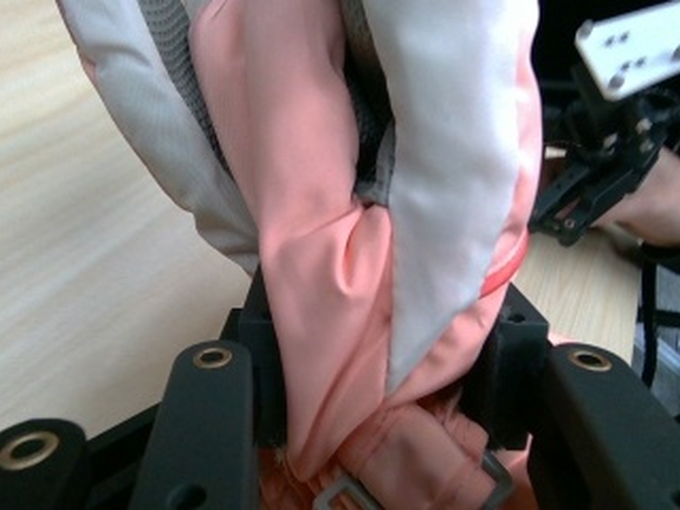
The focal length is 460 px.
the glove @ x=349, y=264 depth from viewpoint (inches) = 2.9
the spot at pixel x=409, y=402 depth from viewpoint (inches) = 3.1
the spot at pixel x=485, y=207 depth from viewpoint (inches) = 2.7
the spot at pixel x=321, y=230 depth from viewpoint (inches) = 2.9
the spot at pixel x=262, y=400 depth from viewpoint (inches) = 3.1
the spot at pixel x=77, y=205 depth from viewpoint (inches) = 8.5
